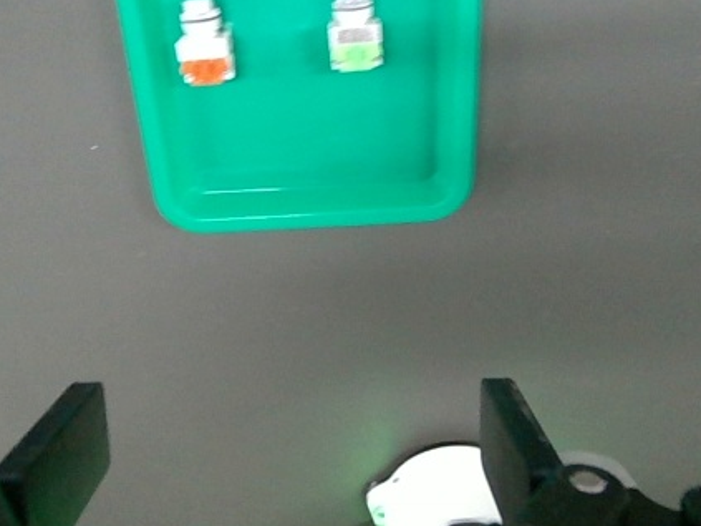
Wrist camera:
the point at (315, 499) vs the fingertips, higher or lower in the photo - lower
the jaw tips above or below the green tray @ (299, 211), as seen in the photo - below
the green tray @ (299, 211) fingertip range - 38.4 cm
